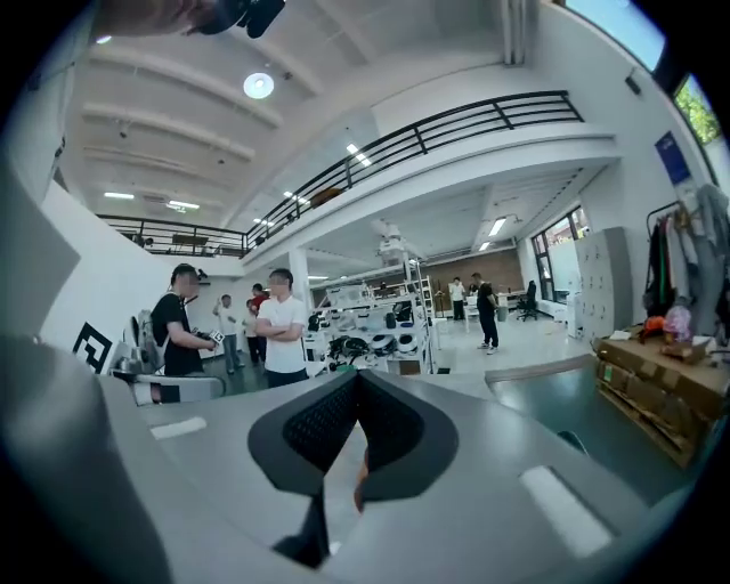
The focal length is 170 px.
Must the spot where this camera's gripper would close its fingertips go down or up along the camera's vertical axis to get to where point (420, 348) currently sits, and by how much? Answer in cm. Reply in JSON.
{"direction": "down", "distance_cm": 72.2}

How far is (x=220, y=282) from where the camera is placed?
4.65 meters

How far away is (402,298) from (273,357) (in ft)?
5.20

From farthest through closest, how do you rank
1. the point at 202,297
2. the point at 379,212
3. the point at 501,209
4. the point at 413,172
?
1. the point at 202,297
2. the point at 501,209
3. the point at 379,212
4. the point at 413,172

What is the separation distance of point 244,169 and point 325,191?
425.2cm

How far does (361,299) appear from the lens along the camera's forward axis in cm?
254.2

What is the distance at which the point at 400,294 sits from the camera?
2.41 m

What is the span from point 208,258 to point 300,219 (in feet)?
9.95

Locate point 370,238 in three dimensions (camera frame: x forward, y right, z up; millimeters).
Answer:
(3996, 219, 1147)

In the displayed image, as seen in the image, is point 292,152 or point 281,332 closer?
point 281,332

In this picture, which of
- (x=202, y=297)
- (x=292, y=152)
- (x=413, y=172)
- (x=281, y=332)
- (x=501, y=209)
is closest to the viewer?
(x=281, y=332)

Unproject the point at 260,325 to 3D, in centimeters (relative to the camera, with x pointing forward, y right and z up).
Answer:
(131.0, -83.7, -32.0)

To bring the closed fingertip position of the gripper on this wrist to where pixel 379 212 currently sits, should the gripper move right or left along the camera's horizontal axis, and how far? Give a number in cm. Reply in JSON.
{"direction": "right", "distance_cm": 26.1}

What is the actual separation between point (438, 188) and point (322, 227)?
1.83 meters

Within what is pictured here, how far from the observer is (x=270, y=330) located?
128.8 centimetres

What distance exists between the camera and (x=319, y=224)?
108.36 inches

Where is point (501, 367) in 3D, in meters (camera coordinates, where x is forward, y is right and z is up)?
(2.148, 2.223, -1.276)

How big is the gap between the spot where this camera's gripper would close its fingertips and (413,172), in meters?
2.36

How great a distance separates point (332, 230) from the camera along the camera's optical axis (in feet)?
8.69

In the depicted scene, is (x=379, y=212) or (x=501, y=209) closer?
(x=379, y=212)

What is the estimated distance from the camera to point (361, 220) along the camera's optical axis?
243.3cm

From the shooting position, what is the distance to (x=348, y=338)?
2752 mm

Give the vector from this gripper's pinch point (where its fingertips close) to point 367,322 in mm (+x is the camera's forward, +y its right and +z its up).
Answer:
(2304, 105, -441)

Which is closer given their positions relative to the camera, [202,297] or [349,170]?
[349,170]

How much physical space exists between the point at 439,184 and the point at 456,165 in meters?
0.31

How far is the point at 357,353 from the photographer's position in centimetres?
254.0

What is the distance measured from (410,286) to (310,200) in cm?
266.8
